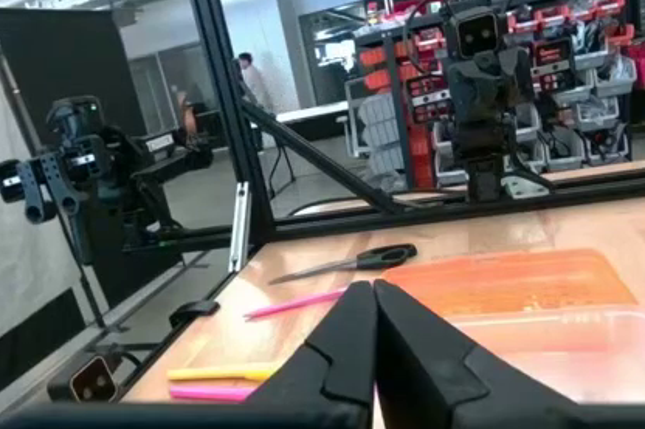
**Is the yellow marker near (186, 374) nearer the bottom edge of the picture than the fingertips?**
Yes.

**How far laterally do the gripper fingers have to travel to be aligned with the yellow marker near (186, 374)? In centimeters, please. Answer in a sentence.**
The lateral offset of the yellow marker near (186, 374) from the gripper fingertips is 13.8 centimeters left.

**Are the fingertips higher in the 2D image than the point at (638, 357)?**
Yes.

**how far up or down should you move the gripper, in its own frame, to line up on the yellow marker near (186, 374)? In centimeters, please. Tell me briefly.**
It's 25.0 centimeters down in the gripper's frame.

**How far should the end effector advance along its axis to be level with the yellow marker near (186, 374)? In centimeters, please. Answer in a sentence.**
Measured along the approach axis, the fingertips are short of the yellow marker near (186, 374) by 29.2 centimeters.

